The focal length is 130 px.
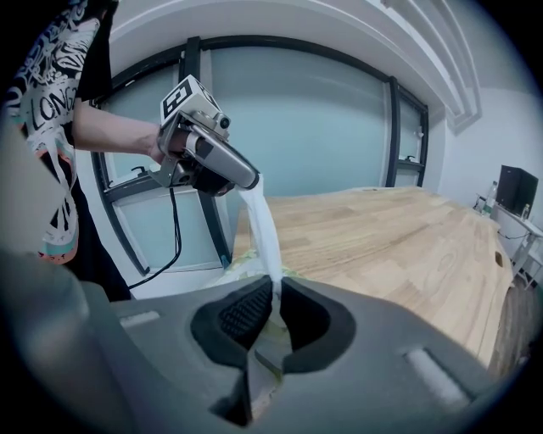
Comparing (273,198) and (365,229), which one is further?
(273,198)

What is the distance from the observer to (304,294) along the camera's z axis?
0.074m

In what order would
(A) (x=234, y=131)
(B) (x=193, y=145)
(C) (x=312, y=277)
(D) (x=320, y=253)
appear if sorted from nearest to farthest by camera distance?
(B) (x=193, y=145) → (C) (x=312, y=277) → (D) (x=320, y=253) → (A) (x=234, y=131)

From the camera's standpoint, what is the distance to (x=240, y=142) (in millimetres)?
775

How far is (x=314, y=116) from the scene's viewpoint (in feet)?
2.585

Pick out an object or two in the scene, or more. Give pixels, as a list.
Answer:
- wet wipe (259, 219)

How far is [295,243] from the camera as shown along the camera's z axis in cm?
27.1

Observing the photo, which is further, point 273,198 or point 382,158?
point 382,158

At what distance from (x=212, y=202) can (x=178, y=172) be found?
66.5 centimetres

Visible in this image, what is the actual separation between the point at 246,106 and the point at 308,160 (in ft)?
1.898

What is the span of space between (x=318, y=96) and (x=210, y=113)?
3.303 ft

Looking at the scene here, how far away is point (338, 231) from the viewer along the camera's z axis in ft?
0.979

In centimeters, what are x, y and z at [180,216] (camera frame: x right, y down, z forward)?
(-69.9, 3.0, 83.8)

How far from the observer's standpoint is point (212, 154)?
0.132 metres

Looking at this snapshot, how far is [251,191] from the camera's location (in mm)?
152

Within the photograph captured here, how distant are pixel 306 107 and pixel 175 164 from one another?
0.985 metres

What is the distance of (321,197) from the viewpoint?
0.545m

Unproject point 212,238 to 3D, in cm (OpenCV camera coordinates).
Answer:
(-44.5, 19.0, 87.3)
